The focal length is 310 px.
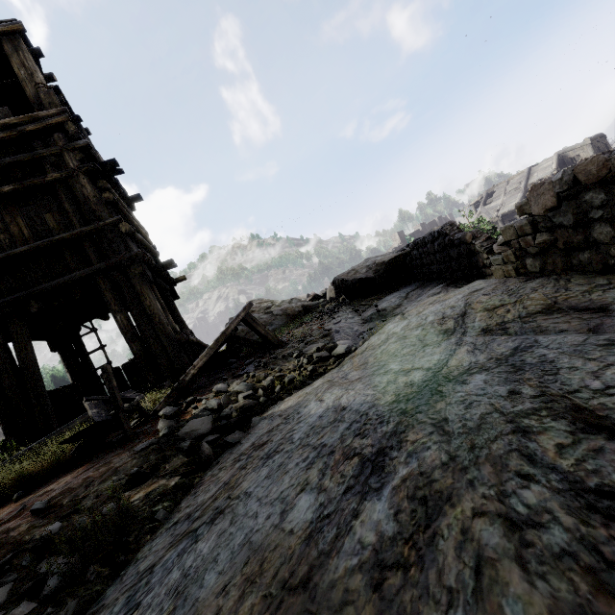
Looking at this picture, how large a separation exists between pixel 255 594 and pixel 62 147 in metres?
8.85

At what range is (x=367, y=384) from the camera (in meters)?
2.00

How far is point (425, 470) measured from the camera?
0.89 metres

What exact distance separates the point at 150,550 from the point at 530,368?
1.85m

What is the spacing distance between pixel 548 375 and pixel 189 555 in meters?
1.52

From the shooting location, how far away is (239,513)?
4.20 feet

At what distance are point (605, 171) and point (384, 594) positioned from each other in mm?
2168

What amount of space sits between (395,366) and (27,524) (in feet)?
8.30

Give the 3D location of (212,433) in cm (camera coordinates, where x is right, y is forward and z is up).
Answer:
(-77, 251, -103)

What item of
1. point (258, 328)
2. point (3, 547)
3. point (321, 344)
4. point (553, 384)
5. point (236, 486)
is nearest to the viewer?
point (553, 384)

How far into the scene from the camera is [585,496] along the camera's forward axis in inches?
23.3

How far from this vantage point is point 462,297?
284 cm

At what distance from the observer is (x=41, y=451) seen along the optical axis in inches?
136

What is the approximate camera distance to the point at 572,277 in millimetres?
2123

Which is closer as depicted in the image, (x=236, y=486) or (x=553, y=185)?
(x=236, y=486)

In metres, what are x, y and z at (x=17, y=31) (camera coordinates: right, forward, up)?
(-6.58, 6.98, 6.27)

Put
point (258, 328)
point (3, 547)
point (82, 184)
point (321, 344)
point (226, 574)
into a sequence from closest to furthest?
point (226, 574) → point (3, 547) → point (321, 344) → point (258, 328) → point (82, 184)

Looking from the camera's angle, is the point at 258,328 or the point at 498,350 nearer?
the point at 498,350

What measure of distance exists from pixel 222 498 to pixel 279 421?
2.49 ft

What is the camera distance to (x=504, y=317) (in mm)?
2078

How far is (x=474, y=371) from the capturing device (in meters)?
1.47

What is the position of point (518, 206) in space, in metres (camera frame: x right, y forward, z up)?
(1.68, 2.46, 0.81)

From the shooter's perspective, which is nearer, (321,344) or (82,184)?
(321,344)
